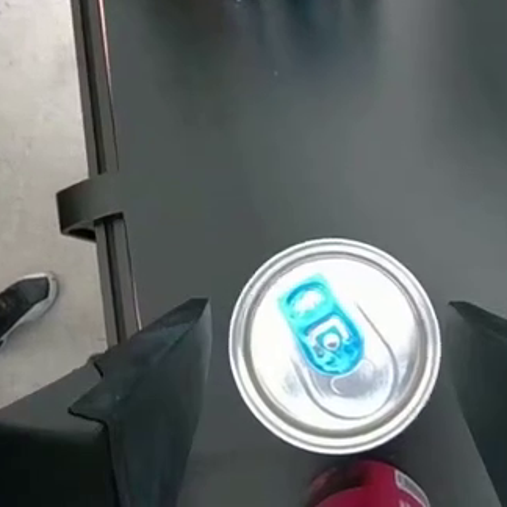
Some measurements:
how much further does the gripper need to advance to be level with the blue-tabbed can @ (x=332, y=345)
Something like 1.4 centimetres.
